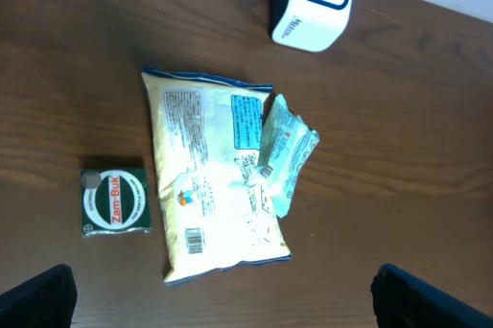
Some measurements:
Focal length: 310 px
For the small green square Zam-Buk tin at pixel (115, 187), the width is 6 centimeters.
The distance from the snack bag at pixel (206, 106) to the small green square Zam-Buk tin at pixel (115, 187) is 11 centimeters.
